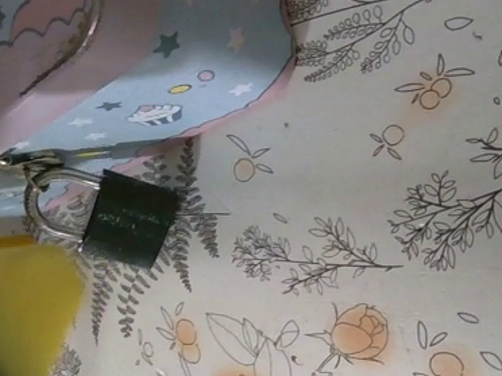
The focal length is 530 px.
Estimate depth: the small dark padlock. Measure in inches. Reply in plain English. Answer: 7.3 inches.
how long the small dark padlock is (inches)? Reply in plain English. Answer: It measures roughly 2.0 inches.
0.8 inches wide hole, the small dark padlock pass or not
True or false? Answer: False
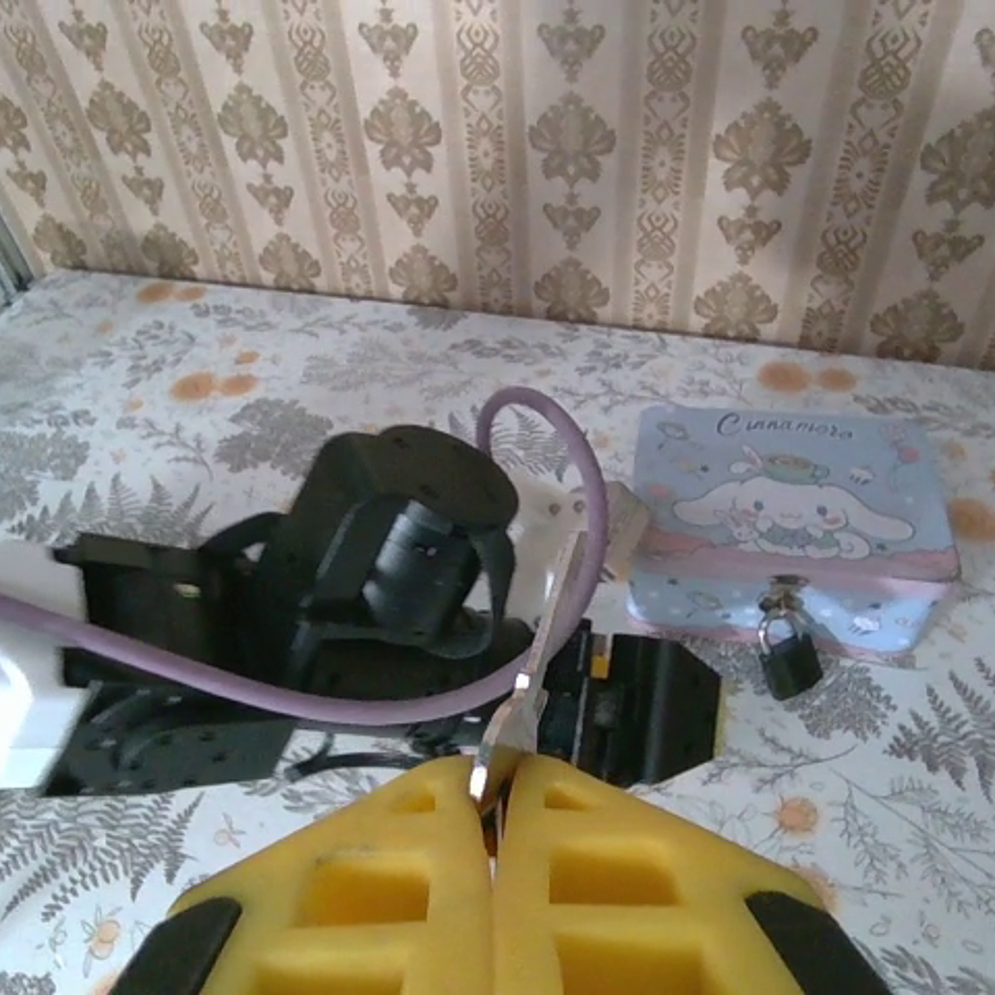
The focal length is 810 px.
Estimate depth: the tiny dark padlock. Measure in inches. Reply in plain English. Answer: 17.8 inches.
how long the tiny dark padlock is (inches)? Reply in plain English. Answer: It measures roughly 1.9 inches.
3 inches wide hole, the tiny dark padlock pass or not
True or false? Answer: True
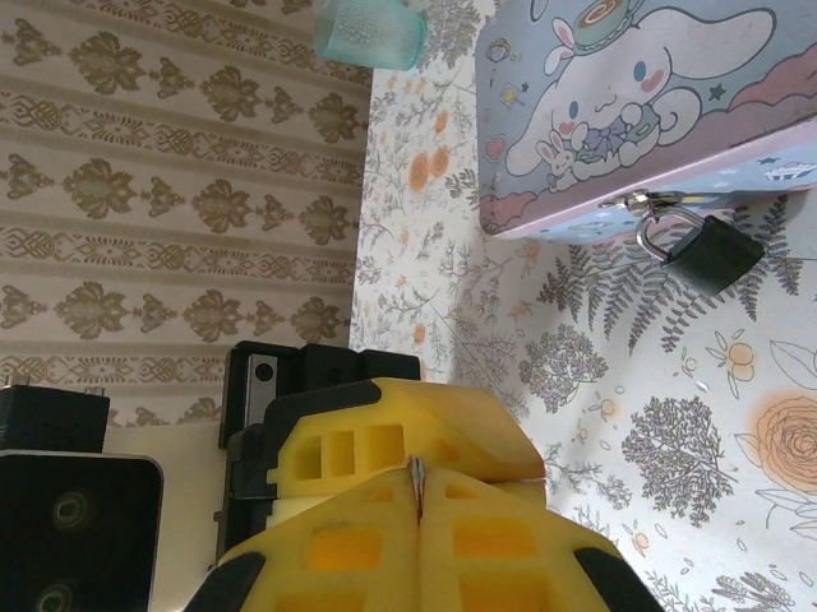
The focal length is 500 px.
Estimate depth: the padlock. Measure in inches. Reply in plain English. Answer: 8.6 inches.
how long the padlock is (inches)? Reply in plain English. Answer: It measures roughly 2.0 inches.
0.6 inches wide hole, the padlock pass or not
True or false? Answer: False
